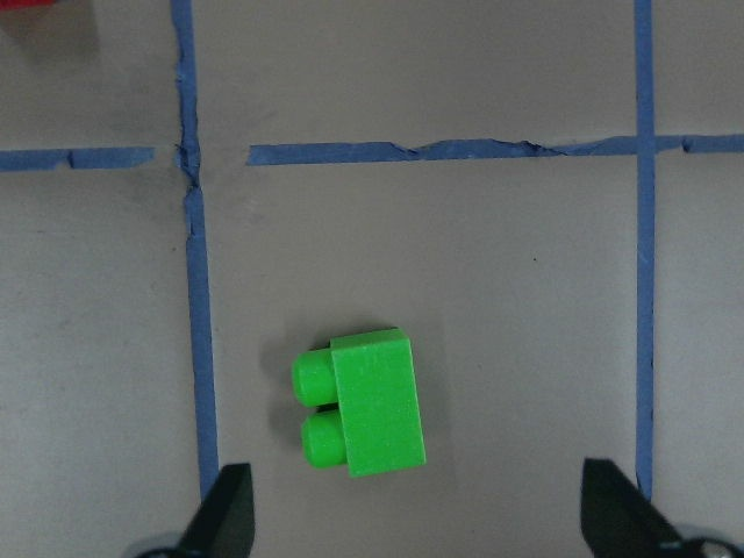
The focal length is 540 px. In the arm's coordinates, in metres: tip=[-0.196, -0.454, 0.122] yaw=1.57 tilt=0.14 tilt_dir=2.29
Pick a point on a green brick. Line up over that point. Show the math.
Green brick: pixel (363, 374)
Spot straight below the gripper: (379, 399)
Offset right in the image ≈ -0.007 m
Offset up in the image ≈ 0.011 m
Image right, in the arm's axes = (cos(yaw), sin(yaw)) = (cos(1.57), sin(1.57)) = (0.001, 1.000)
Image up, in the arm's axes = (-sin(yaw), cos(yaw)) = (-1.000, 0.001)
Move = offset right × image right + offset up × image up = -0.007 × (0.001, 1.000) + 0.011 × (-1.000, 0.001) = (-0.011, -0.007) m
New position = tip + move = (-0.196, -0.454) + (-0.011, -0.007) = (-0.207, -0.461) m
Length of the move = √((-0.011)² + (-0.007)²) = 0.013 m
Lined up before moving (within 0.02 m)? 0.013 < 0.02, so yes
